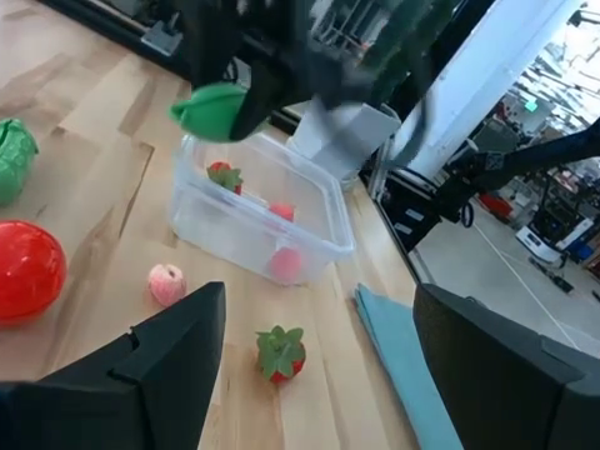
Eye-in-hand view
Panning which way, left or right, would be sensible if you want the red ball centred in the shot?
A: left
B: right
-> A
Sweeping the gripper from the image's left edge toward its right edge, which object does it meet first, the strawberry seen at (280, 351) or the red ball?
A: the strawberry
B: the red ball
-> B
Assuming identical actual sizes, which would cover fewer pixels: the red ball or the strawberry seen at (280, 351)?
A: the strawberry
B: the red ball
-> A
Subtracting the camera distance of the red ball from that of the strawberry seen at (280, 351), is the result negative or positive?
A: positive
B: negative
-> A
